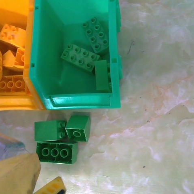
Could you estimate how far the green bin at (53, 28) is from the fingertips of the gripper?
Distance is 25.2 centimetres.
